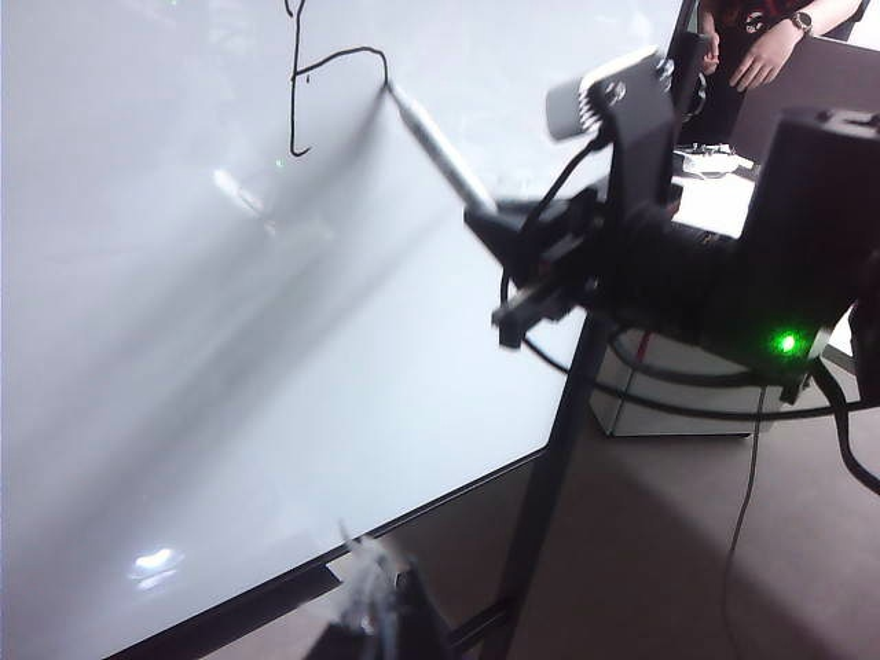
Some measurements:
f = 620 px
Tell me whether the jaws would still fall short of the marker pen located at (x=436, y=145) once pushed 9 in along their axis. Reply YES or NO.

YES

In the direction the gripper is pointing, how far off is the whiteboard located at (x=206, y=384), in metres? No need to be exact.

Something like 0.29 m.

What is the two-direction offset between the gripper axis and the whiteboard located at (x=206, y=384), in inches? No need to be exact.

Move 6 in left and 6 in down.

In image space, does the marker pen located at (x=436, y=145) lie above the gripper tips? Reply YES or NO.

YES.

